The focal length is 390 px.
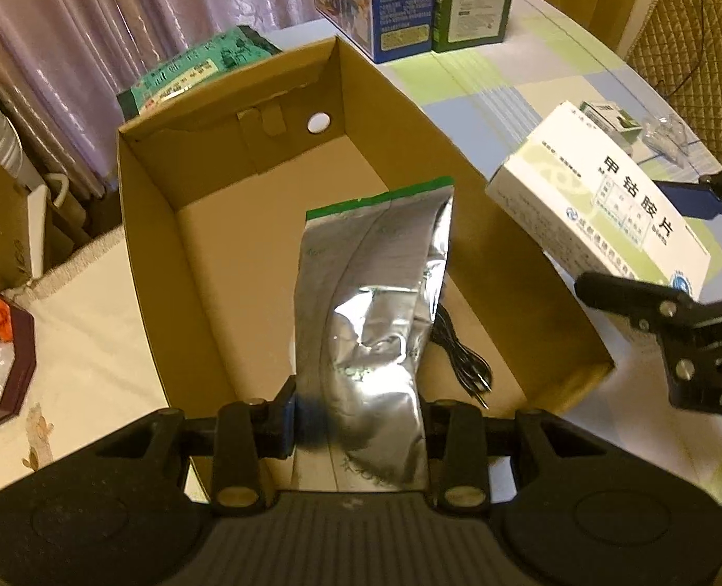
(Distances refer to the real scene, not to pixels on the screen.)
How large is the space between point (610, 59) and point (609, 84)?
94 mm

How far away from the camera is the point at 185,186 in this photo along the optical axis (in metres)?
0.346

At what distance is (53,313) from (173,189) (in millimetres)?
566

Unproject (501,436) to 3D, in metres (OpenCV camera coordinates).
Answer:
(0.036, 0.036, 0.089)

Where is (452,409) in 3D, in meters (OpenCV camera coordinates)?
(0.024, 0.031, 0.098)

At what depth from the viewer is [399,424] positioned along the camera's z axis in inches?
4.20

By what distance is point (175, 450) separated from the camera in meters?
0.076

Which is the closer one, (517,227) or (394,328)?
(394,328)

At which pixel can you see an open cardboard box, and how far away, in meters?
(486, 251), 0.249 meters

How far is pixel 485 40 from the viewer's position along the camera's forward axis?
1.517 feet

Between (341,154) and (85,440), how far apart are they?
2.094ft

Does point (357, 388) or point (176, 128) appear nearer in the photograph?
point (357, 388)

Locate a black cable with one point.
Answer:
(460, 355)

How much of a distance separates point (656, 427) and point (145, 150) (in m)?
0.517

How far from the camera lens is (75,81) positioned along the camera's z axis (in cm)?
93.2

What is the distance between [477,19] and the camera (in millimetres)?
422

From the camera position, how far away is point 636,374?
282mm

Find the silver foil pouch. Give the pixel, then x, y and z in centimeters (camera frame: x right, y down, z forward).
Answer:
(376, 313), at (0.5, 0.7, 12.4)

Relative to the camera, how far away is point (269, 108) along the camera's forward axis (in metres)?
0.314

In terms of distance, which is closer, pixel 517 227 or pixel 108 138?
pixel 517 227
